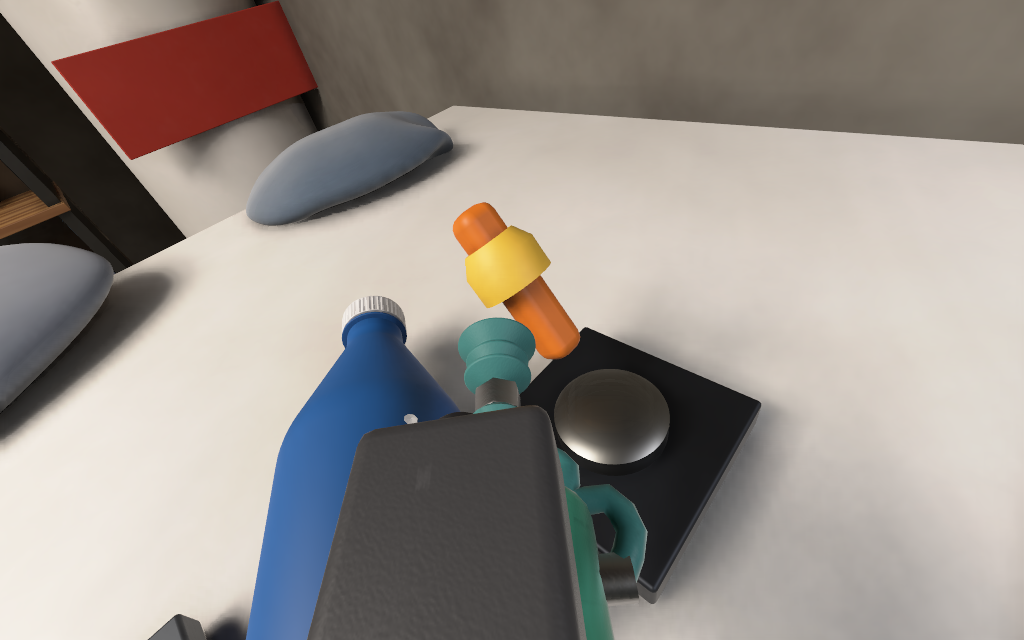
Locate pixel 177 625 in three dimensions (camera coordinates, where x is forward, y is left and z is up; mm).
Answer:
(176, 140, -128)

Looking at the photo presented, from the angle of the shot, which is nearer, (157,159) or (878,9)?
(878,9)

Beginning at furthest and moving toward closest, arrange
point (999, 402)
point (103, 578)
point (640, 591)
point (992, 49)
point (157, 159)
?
point (157, 159)
point (992, 49)
point (103, 578)
point (999, 402)
point (640, 591)

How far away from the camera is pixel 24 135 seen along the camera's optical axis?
140.3cm

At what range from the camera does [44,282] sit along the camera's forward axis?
0.375 metres

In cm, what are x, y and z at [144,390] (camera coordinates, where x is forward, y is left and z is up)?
(32.9, 28.7, -5.5)

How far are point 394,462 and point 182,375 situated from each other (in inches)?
14.37

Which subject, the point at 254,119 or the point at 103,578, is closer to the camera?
the point at 103,578

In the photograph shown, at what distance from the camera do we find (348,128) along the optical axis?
1.683ft

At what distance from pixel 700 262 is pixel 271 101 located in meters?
1.242

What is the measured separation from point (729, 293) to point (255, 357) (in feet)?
1.165

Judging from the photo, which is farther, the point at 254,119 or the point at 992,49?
the point at 254,119

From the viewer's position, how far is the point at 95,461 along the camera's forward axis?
283mm

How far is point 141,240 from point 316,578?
7.213 feet

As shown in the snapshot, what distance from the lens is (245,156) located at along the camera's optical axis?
1.128 metres

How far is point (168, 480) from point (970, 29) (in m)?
0.706

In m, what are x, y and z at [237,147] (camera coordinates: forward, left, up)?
(1.108, 0.724, 0.455)

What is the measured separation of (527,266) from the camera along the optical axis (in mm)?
164

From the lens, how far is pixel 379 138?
19.73 inches

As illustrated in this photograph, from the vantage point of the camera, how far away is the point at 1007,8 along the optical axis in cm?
34.2

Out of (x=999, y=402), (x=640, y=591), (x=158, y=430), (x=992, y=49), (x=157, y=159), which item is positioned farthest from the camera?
(x=157, y=159)

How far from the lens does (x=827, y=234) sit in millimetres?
306

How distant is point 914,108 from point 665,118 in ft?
0.851
